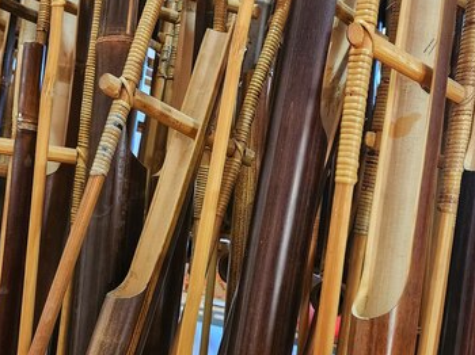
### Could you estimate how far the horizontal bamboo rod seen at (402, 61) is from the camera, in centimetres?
55.7 cm

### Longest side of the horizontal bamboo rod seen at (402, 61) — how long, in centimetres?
10.2 cm

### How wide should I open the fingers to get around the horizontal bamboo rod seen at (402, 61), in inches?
0.6 in

